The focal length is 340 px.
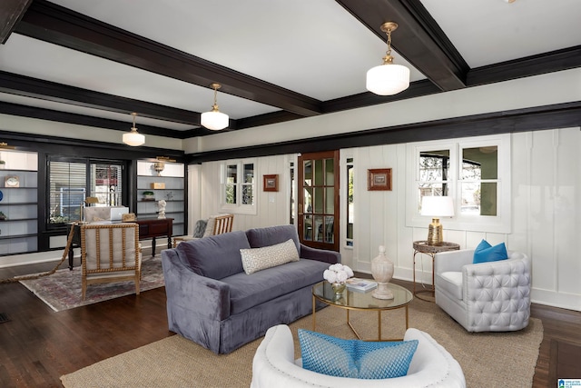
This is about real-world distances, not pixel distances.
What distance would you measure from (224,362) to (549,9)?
3.81m

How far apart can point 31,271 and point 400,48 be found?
624 cm

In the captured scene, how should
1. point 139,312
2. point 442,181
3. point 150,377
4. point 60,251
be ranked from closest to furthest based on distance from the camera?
point 150,377 < point 139,312 < point 442,181 < point 60,251

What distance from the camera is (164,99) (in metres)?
5.53

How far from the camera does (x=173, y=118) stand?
613cm

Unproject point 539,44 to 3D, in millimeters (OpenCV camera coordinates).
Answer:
(2516, -1503, 3424)

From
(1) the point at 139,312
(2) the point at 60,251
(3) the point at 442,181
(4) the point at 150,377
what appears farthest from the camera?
(2) the point at 60,251

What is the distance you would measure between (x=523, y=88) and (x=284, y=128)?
12.4ft

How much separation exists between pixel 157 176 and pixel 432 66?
650cm

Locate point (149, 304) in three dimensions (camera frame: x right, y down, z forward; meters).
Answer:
(-1.62, 1.27, 3.88)

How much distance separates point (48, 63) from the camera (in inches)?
155

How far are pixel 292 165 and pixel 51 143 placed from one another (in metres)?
4.45

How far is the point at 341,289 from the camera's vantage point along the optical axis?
2898 mm

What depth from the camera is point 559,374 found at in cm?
240

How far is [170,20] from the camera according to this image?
293 centimetres

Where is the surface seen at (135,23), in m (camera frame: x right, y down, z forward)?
(-1.36, -1.50, 2.98)

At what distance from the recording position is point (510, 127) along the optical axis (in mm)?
4023

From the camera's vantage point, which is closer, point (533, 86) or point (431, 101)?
point (533, 86)

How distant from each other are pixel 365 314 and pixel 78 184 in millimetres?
6161

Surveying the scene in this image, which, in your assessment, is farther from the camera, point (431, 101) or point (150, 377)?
point (431, 101)

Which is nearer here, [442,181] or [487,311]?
[487,311]

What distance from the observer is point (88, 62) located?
3.91 metres

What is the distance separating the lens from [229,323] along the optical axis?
2688 mm
